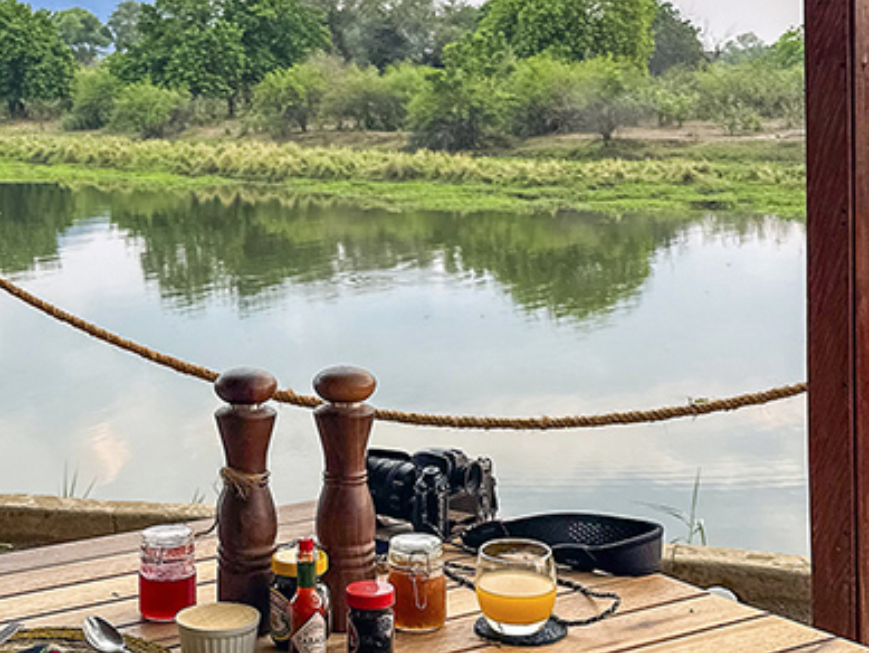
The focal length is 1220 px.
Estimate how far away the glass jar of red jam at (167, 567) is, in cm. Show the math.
Edges: (167, 524), (167, 622)
Physical size: about 10.8 cm
Apparent size = 622 - 524 = 98 px
Depth = focal length * physical size / apparent size = 1220 * 10.8 / 98 = 134.4 cm
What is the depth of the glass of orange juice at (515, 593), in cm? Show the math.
Edges: (517, 538), (517, 636)
Physical size: about 10.4 cm
Apparent size = 636 - 538 = 98 px
Depth = focal length * physical size / apparent size = 1220 * 10.4 / 98 = 129.5 cm
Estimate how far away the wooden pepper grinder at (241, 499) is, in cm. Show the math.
Edges: (256, 369), (260, 631)
Physical size: about 28.1 cm
Apparent size = sqrt((260 - 256)^2 + (631 - 369)^2) = 262 px
Depth = focal length * physical size / apparent size = 1220 * 28.1 / 262 = 130.8 cm
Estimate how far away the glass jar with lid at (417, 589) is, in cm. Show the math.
Edges: (412, 532), (421, 632)
Physical size: about 10.8 cm
Apparent size = sqrt((421 - 412)^2 + (632 - 532)^2) = 100 px
Depth = focal length * physical size / apparent size = 1220 * 10.8 / 100 = 131.8 cm
